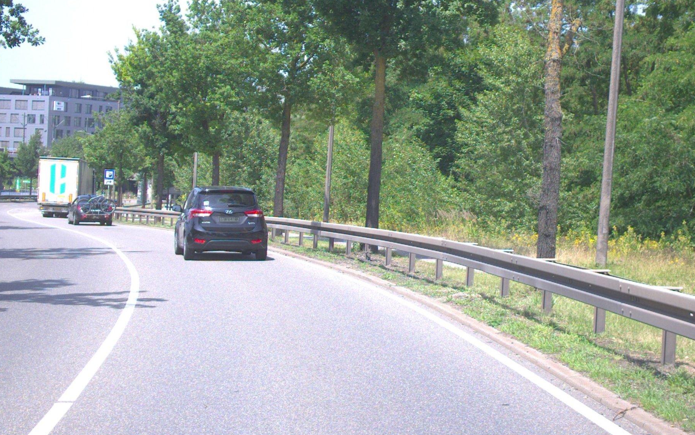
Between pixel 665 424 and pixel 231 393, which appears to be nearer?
pixel 665 424

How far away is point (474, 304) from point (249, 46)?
27.4m

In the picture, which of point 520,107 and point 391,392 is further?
point 520,107

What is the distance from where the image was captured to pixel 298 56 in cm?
3913

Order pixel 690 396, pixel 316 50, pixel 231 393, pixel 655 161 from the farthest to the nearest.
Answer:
pixel 316 50
pixel 655 161
pixel 231 393
pixel 690 396

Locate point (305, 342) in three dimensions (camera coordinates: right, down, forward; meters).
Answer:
(-0.43, 1.25, 13.32)

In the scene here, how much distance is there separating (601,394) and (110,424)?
3.59m

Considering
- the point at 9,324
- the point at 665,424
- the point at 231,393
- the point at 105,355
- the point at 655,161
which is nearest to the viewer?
the point at 665,424

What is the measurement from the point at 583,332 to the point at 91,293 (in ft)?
26.9

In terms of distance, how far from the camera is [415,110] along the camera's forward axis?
68846 millimetres

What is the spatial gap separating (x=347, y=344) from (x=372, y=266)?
37.3ft

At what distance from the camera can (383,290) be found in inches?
763

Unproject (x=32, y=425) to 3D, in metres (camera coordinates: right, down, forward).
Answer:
(-2.08, 1.36, 8.69)

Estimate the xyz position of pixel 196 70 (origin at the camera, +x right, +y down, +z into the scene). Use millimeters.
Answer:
(-5910, -5684, 51387)

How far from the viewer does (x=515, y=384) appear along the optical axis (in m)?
10.5

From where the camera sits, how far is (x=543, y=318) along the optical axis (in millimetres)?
14710

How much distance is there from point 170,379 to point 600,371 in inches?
137

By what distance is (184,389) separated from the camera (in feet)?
33.7

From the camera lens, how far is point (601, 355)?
11426 mm

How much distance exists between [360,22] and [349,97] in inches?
424

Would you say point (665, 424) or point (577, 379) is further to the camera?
point (577, 379)

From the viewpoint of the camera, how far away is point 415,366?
37.8ft

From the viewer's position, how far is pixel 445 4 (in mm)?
28750
